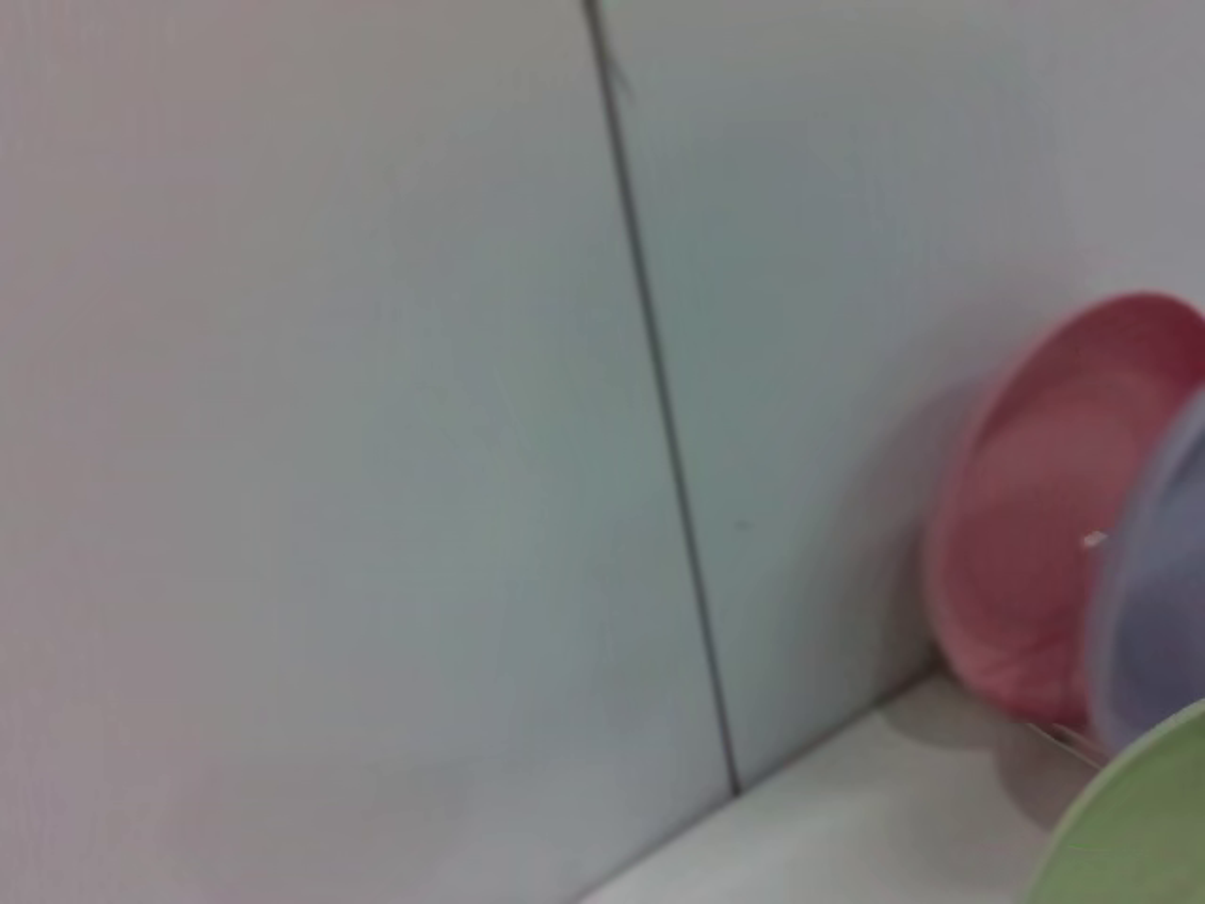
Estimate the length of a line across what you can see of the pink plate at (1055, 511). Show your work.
Actual size: about 18.5 cm
Edge pixels: (981, 696), (1120, 296)
Size in the image = sqrt((1120 - 981)^2 + (696 - 296)^2) = 423 px
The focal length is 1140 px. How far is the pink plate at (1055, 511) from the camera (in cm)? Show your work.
Depth = focal length * actual size / size in the image = 1140 * 18.5 / 423 = 49.9 cm
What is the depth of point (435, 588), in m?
0.414
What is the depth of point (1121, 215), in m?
0.548
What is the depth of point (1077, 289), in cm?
55.2
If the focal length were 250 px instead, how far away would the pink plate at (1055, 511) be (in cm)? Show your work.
Depth = focal length * actual size / size in the image = 250 * 18.5 / 423 = 10.9 cm
